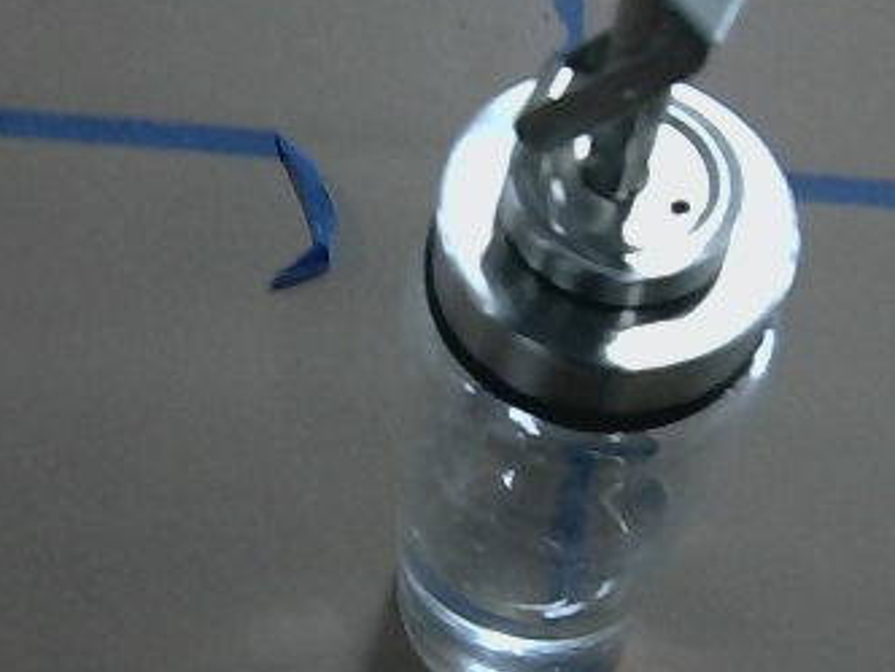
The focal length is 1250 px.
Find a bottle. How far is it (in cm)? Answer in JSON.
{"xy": [610, 260], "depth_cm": 16.6}
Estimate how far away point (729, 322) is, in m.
0.17
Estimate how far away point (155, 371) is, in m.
0.34
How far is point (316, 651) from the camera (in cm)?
31.1
